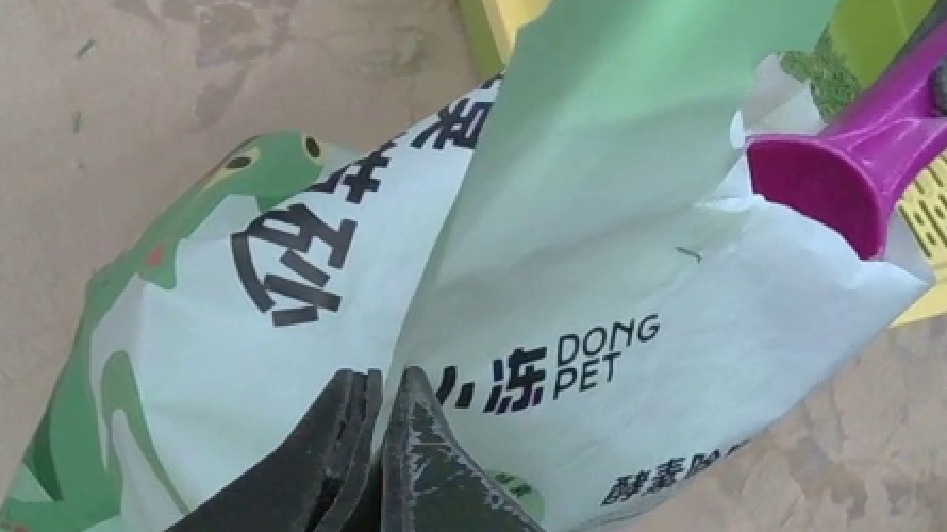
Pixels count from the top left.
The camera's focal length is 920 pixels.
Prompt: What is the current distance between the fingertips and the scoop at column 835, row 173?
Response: 13.5 centimeters.

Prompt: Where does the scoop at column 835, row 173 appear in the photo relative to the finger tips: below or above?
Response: Above.

